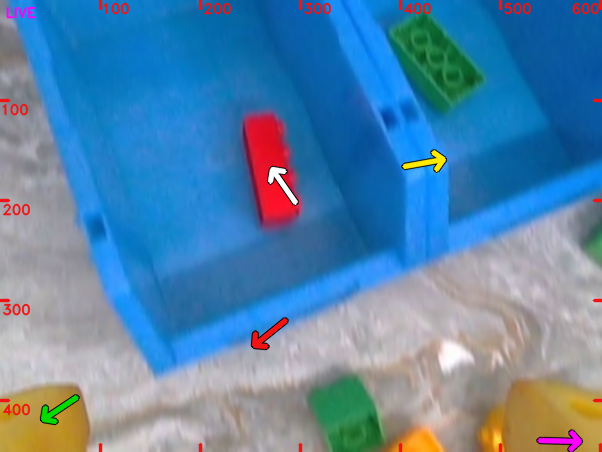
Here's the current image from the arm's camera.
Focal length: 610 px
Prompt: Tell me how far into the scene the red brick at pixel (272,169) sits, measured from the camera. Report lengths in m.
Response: 0.354

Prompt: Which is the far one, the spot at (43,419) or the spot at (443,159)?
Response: spot at (443,159)

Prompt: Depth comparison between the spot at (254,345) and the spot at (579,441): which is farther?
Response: spot at (254,345)

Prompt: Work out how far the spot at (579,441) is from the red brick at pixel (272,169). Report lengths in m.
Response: 0.292

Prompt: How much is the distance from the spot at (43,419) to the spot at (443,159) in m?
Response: 0.230

